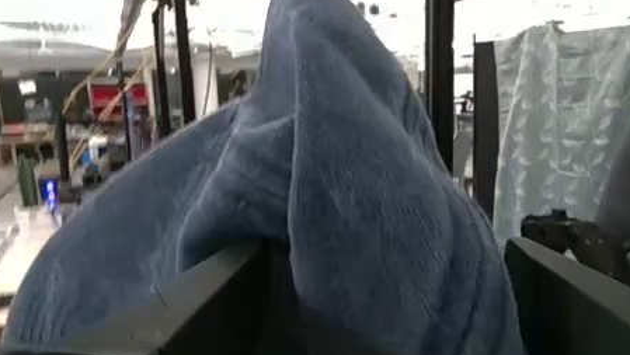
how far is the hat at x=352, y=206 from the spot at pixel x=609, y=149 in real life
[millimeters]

Just about 2537 mm.

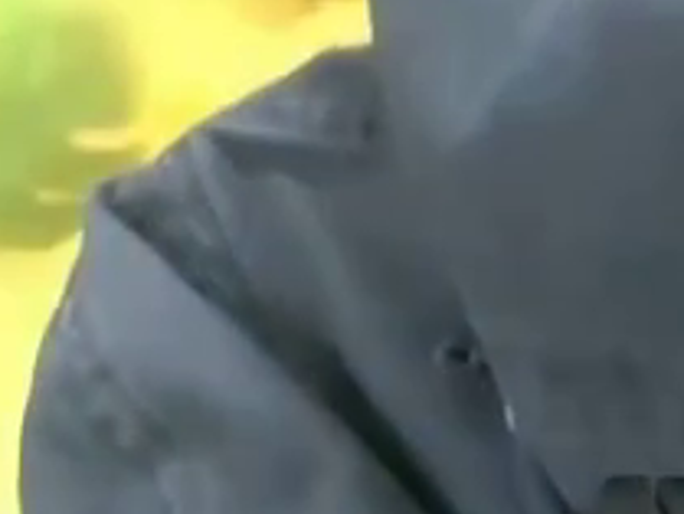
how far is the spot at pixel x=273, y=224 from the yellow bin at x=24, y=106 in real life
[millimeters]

Just about 53 mm.

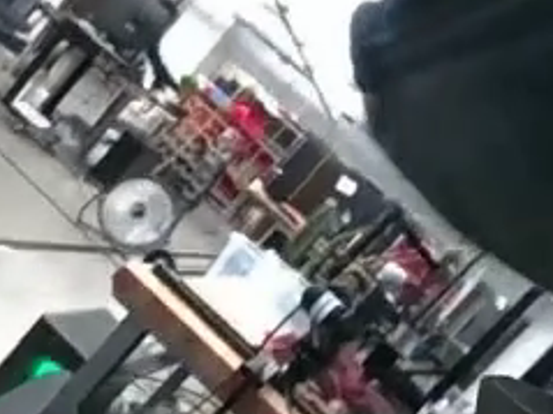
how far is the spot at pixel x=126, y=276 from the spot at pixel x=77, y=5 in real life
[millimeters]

Just about 4203 mm.

